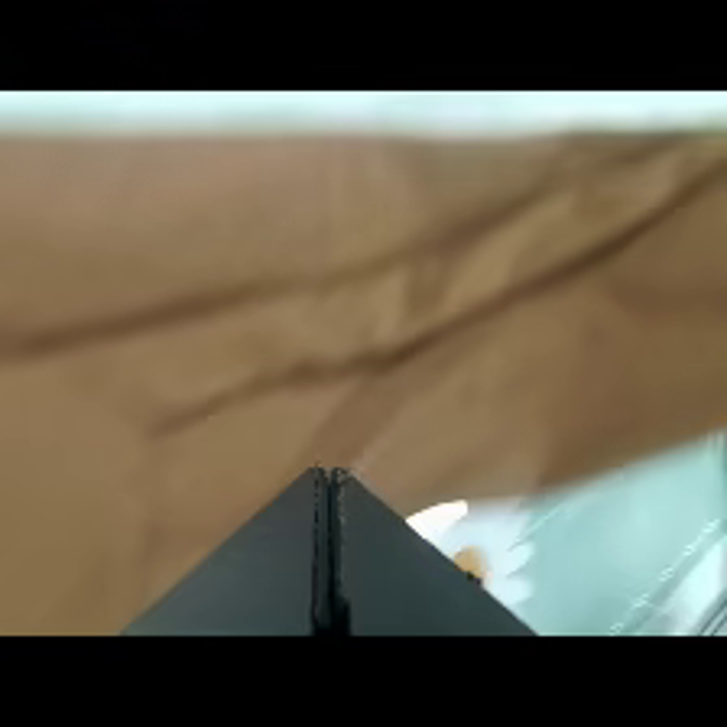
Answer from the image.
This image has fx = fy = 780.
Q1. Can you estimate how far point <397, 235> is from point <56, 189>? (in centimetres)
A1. About 15.5 centimetres, straight-line.

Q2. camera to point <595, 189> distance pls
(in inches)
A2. Its depth is about 17.6 inches.

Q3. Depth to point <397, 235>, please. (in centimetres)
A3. I'd estimate 35.4 centimetres.

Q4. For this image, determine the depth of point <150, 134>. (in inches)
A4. Around 10.8 inches.

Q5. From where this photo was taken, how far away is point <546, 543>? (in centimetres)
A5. I'd say 45.7 centimetres.

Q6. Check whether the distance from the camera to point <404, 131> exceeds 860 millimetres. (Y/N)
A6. N

